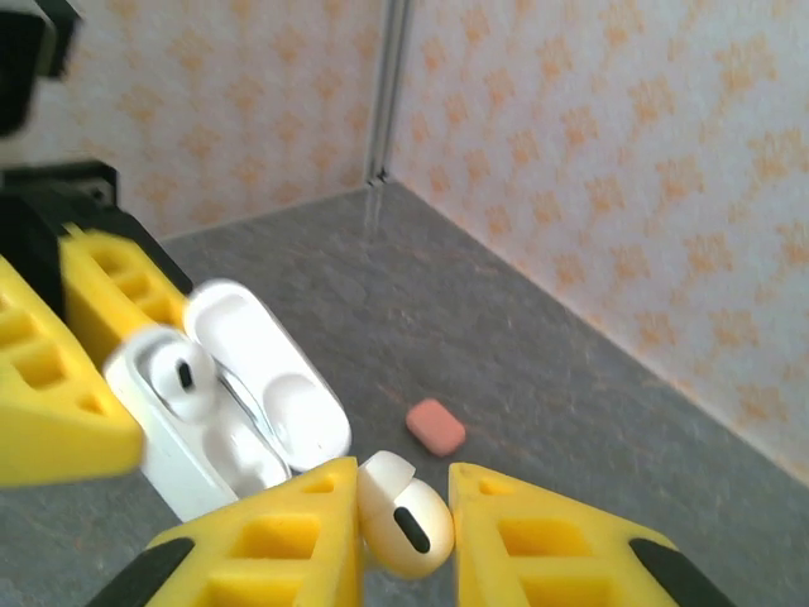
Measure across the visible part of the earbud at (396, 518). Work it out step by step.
Real size ~ 1.5 cm
Edges: (368, 546), (430, 487)
Size in pixels = sqrt((430 - 368)**2 + (546 - 487)**2) = 86 px
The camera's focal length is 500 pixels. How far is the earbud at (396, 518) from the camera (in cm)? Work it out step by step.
Depth = focal length * real size / size in pixels = 500 * 1.5 / 86 = 8.7 cm
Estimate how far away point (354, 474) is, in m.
0.084
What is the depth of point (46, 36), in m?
0.120
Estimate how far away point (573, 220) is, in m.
0.691
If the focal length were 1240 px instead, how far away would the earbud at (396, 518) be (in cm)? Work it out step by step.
Depth = focal length * real size / size in pixels = 1240 * 1.5 / 86 = 21.6 cm
